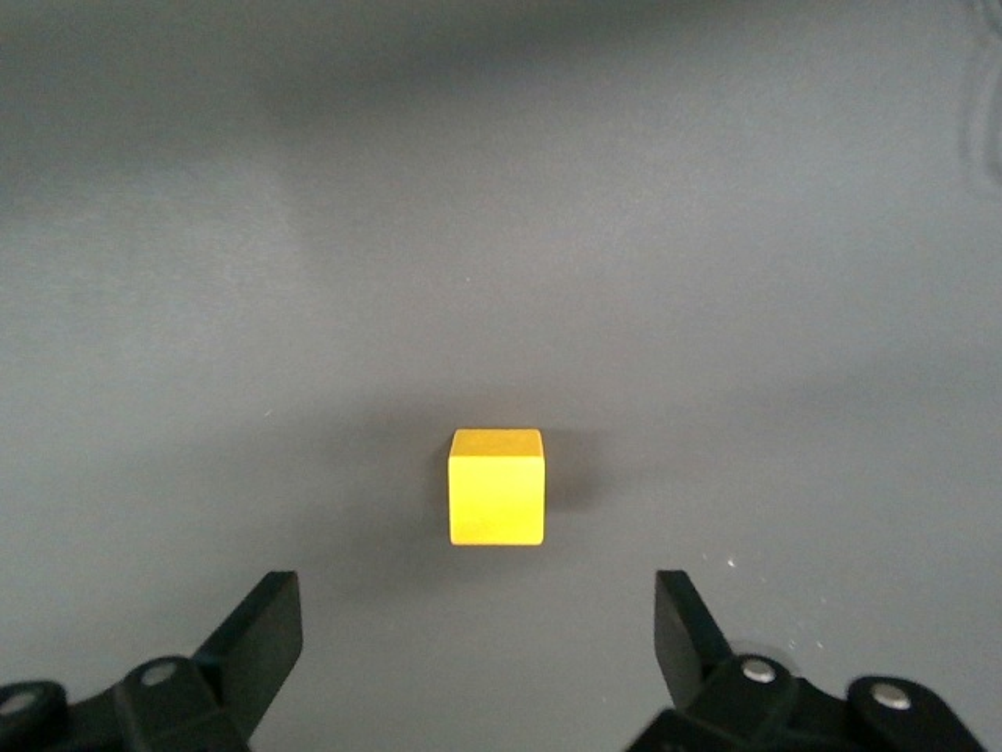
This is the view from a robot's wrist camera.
Question: Would the yellow block make it through a 7 cm-wide passage?
Answer: Yes

Question: I want to know how far the yellow block is from the camera. Roughly is fine.
Answer: 31 cm

